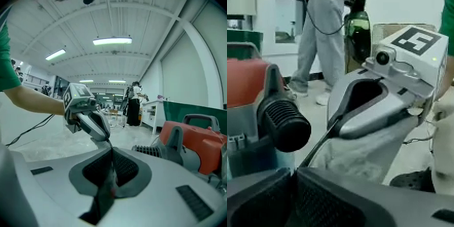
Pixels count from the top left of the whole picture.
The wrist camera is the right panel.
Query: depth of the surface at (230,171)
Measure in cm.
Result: 21.1 cm
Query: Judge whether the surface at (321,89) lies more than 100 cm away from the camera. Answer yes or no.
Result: Yes
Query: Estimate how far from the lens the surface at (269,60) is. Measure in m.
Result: 1.264 m
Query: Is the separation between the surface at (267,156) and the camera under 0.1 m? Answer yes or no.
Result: No
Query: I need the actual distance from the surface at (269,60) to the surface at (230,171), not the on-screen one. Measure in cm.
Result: 129.5 cm
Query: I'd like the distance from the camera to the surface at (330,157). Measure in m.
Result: 0.138 m
